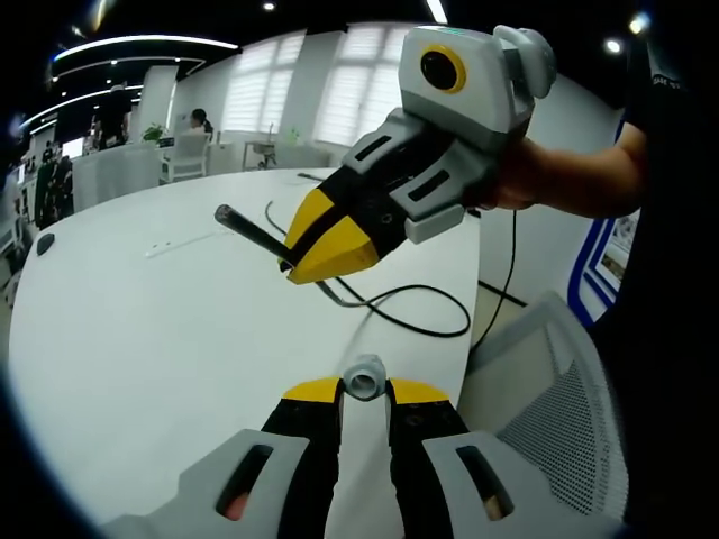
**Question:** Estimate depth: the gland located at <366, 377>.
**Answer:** 0.12 metres

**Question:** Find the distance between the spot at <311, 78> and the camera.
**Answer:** 2.43 metres

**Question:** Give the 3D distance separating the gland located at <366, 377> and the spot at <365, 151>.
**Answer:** 0.14 metres

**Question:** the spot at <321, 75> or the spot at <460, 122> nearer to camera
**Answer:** The spot at <460, 122>

